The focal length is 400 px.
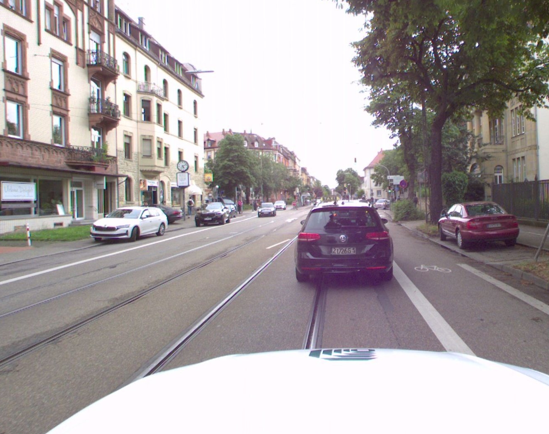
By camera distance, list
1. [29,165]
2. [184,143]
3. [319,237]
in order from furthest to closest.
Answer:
[184,143], [29,165], [319,237]

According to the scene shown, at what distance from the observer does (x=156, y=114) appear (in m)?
39.2

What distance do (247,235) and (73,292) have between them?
10.8 meters

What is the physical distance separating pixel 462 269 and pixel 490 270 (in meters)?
0.57

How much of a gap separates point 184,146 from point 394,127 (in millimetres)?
28866

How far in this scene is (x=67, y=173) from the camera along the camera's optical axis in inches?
1112

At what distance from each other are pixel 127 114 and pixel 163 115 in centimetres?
424

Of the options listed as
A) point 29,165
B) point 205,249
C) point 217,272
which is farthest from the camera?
point 29,165

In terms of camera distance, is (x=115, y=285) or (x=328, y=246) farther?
(x=115, y=285)

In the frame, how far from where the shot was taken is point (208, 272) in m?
8.82

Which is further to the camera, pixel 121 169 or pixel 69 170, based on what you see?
pixel 121 169

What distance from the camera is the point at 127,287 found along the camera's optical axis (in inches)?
307

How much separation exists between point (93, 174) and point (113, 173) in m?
1.46

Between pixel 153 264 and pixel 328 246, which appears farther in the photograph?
pixel 153 264

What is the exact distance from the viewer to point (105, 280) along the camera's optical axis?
865cm

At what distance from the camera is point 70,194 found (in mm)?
28593

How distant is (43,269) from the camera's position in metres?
11.0

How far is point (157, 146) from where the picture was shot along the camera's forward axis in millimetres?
38846

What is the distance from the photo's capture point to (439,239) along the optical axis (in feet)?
47.8

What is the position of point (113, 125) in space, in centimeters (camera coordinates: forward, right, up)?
(3238, -1173, 686)

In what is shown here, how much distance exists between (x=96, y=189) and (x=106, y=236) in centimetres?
1490

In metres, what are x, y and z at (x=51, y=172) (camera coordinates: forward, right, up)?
(26.90, -13.18, 2.73)

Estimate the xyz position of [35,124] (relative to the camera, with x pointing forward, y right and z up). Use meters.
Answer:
(25.60, -13.49, 5.35)
